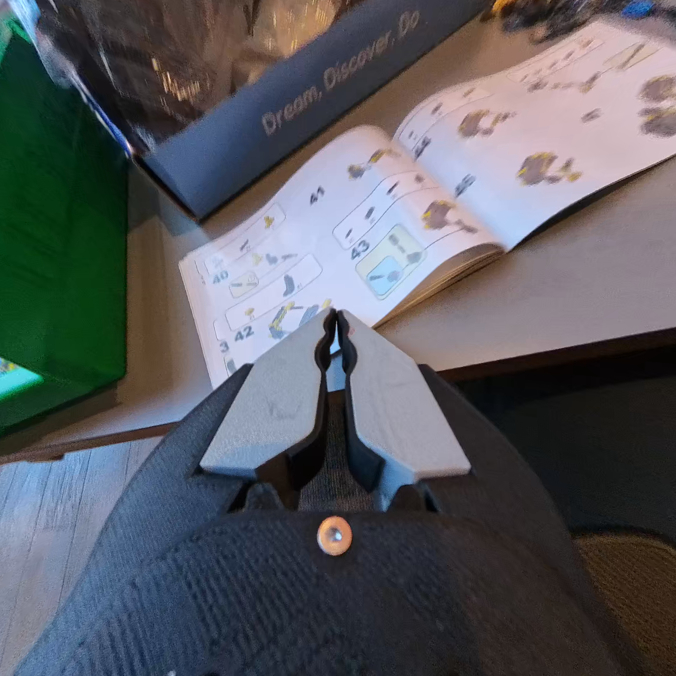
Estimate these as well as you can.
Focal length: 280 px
<question>From the camera, how far is the spot at <25, 176>? [centimeters] Roughly is fine.</question>
<answer>17</answer>
<question>Assess if the spot at <283, 483> is at a larger distance from the camera than the spot at <586, 461>.</question>
<answer>No</answer>
<question>How far away from the viewer does the spot at <402, 195> sit? [centimeters] Roughly is fine.</question>
<answer>16</answer>
<question>Give the depth of the spot at <490, 231> relative to the camera. [centimeters] Roughly is fine.</question>
<answer>16</answer>
